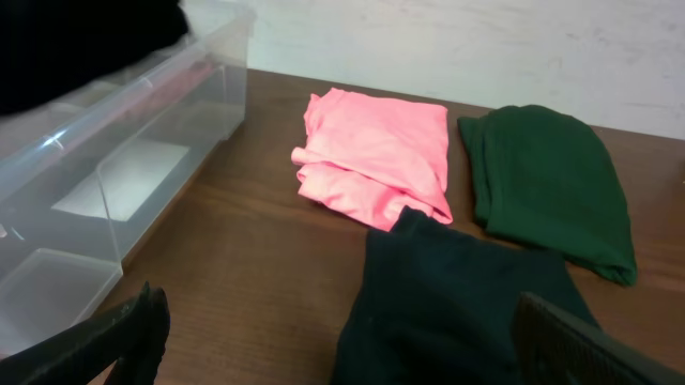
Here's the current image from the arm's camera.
the black garment at (424,336) vertical misalignment, end effector frame - 10.6 cm down
the green garment at (550,198) forward offset from fingertips along the tool axis - 23.5 cm
lateral correction for the green garment at (550,198) - right
